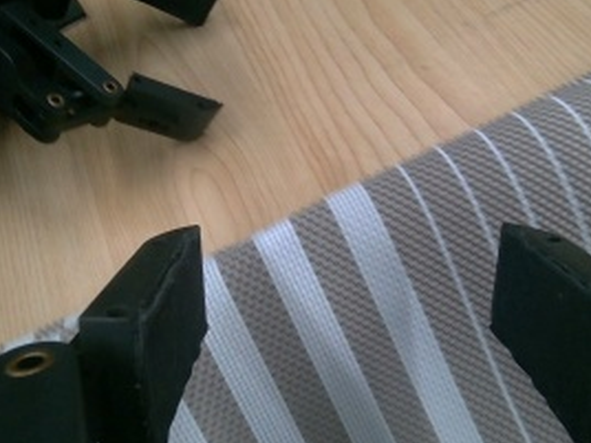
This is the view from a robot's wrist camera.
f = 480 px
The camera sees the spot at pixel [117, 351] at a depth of 3 inches.
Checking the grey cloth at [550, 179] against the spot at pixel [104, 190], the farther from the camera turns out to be the spot at pixel [104, 190].
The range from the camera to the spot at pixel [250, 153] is 9 inches.
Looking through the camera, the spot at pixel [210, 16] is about 11 inches away.
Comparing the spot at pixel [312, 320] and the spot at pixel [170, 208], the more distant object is the spot at pixel [170, 208].
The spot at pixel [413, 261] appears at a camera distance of 6 inches.
